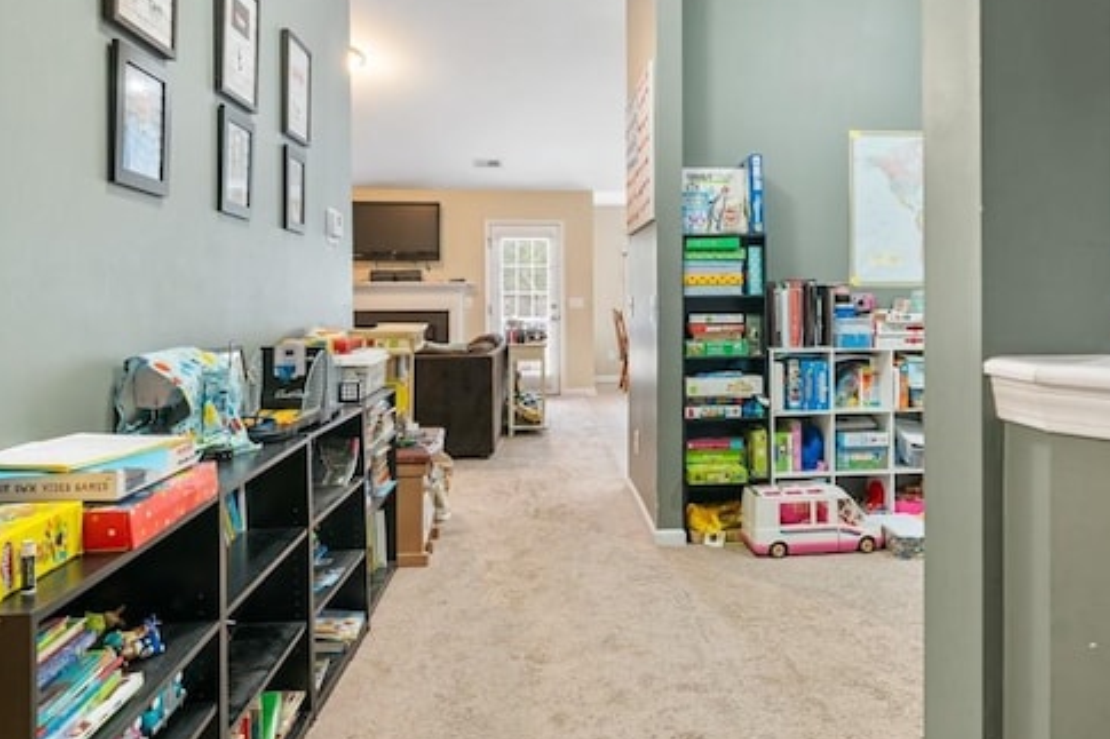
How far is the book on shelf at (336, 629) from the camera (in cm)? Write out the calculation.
Edge pixels: (313, 631), (363, 631)
Actual span: about 15.5 cm
Span in pixels = 363 - 313 = 50 px
Focal length: about 720 px
Distance = focal length * actual span / span in pixels = 720 * 15.5 / 50 = 223.2 cm
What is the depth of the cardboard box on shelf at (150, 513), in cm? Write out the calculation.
Edge pixels: (82, 538), (219, 485)
Actual span: about 20.9 cm
Span in pixels = sqrt((219 - 82)^2 + (538 - 485)^2) = 147 px
Distance = focal length * actual span / span in pixels = 720 * 20.9 / 147 = 102.4 cm
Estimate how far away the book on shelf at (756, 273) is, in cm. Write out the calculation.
Edge pixels: (754, 244), (755, 296)
Actual span: about 25.5 cm
Span in pixels = sqrt((755 - 754)^2 + (296 - 244)^2) = 52 px
Distance = focal length * actual span / span in pixels = 720 * 25.5 / 52 = 353.1 cm
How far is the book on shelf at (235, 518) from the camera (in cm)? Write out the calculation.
Edge pixels: (231, 491), (235, 542)
Actual span: about 12.7 cm
Span in pixels = sqrt((235 - 231)^2 + (542 - 491)^2) = 51 px
Distance = focal length * actual span / span in pixels = 720 * 12.7 / 51 = 179.3 cm
